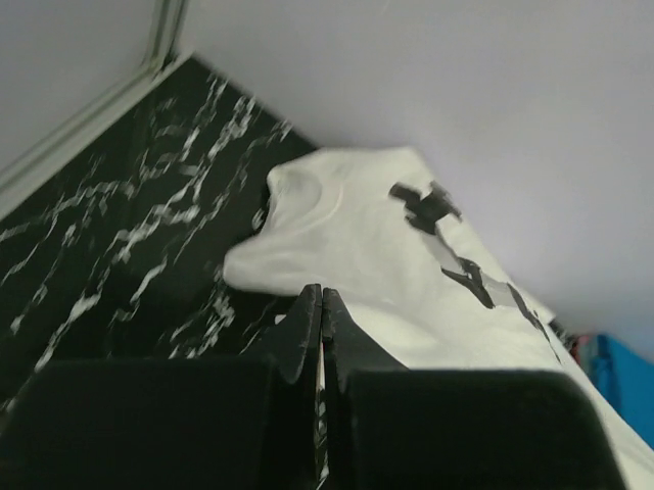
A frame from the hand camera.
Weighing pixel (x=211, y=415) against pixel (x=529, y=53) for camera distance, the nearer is pixel (x=211, y=415).
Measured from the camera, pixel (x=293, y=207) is 0.544 m away.
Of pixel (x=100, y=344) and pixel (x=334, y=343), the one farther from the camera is pixel (x=100, y=344).
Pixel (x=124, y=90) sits 0.523 m from the camera.
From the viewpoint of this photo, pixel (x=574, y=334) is 0.811 m away.
